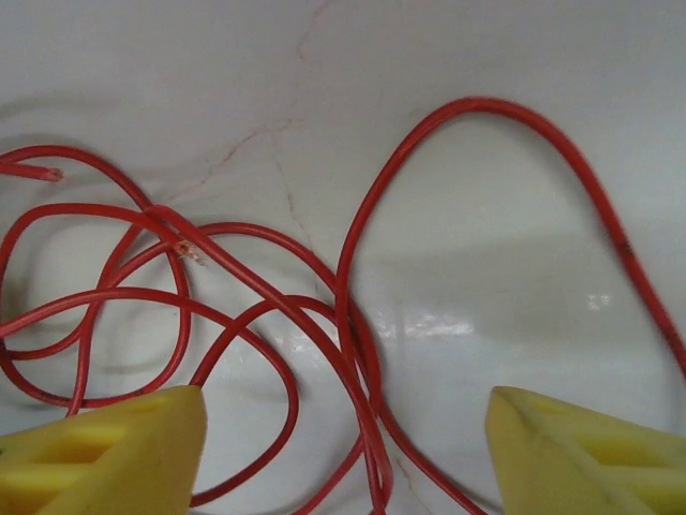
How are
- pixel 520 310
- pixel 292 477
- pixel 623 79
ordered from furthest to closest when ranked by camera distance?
1. pixel 292 477
2. pixel 520 310
3. pixel 623 79

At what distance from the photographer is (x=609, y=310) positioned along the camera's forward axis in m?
0.10

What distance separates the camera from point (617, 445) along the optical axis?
0.07 meters

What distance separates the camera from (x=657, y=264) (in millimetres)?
95

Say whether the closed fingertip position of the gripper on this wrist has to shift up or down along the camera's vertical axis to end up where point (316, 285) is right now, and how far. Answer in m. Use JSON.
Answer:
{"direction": "up", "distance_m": 0.026}

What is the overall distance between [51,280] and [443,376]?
0.13 metres

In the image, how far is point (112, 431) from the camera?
72mm

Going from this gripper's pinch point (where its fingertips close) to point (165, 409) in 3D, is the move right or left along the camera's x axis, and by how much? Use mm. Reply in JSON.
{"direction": "left", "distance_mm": 34}

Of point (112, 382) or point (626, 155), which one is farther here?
point (112, 382)

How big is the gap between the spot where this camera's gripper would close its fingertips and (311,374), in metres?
0.04

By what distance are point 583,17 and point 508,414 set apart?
0.08m

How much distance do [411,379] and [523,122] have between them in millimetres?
73

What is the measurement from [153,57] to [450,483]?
14.7 centimetres

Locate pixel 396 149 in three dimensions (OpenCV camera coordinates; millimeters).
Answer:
(13, -25, 99)

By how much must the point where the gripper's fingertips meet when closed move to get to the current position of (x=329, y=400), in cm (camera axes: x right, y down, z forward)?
(-0.5, 1.0, 3.6)

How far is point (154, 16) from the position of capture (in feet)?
0.34

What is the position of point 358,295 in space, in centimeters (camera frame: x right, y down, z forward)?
(0.5, 1.0, 11.5)

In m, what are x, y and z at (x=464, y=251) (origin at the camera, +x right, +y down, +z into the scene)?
(0.031, -0.001, 0.104)

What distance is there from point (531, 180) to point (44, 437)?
0.11 meters

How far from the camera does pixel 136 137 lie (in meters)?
0.12

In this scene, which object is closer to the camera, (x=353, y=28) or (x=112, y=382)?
(x=353, y=28)

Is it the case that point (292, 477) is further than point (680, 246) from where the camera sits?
Yes

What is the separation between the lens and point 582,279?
10.0 cm

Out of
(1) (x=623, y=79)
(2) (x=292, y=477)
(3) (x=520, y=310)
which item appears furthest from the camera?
(2) (x=292, y=477)

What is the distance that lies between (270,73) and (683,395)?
0.13m

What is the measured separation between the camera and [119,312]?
13.8 centimetres

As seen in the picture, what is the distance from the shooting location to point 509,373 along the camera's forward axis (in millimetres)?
113
